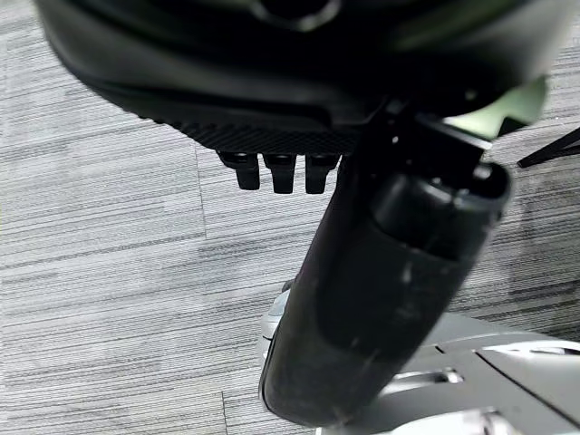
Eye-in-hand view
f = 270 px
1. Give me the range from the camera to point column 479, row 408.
Roughly 98 millimetres
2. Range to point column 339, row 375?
Roughly 79 millimetres
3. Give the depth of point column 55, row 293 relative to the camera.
Roughly 612 millimetres
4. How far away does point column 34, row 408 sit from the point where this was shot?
Roughly 568 millimetres
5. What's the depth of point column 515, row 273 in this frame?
Roughly 583 millimetres
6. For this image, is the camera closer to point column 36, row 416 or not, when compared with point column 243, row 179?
No
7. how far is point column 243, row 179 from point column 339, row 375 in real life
Roughly 104 millimetres
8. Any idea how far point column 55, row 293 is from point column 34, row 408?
Roughly 238 millimetres
